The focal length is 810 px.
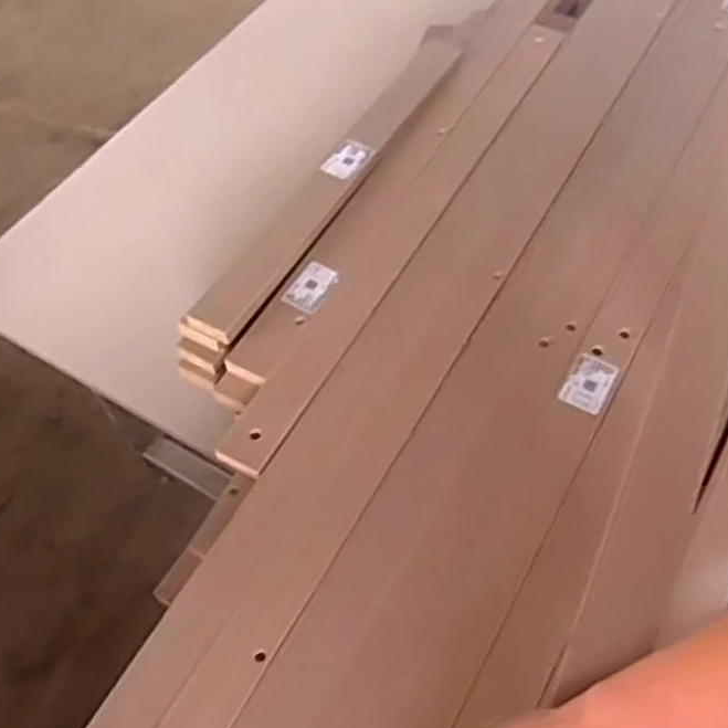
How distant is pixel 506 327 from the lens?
2.786ft

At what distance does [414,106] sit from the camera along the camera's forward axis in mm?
1028

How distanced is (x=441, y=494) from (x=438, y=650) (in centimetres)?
14.3

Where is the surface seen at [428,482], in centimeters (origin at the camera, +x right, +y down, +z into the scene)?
(6.1, 11.1, 75.5)

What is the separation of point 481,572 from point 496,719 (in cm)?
11.9

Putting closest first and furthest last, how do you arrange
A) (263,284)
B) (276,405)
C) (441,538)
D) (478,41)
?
1. (441,538)
2. (276,405)
3. (263,284)
4. (478,41)

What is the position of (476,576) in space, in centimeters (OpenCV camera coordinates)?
(9.8, 18.4, 69.7)

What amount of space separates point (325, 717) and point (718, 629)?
0.353m

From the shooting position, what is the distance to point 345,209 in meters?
0.934

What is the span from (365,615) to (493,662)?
0.112 meters

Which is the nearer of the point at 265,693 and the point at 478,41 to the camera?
the point at 265,693

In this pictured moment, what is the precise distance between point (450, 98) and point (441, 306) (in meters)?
0.348

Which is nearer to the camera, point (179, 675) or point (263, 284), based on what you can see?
point (179, 675)

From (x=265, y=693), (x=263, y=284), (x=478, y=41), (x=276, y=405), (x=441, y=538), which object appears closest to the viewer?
(x=265, y=693)

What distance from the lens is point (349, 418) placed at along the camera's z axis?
31.50 inches

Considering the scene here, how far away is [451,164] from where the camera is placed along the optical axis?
1015mm

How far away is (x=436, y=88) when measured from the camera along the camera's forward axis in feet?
3.497

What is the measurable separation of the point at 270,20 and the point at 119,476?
95.1 cm

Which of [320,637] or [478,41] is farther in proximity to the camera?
[478,41]

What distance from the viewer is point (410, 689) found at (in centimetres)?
64.6

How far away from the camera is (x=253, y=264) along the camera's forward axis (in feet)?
2.953

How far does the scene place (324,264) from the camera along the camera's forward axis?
90.0 centimetres

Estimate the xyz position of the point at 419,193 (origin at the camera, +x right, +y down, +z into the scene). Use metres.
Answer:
(0.066, -0.200, 0.966)
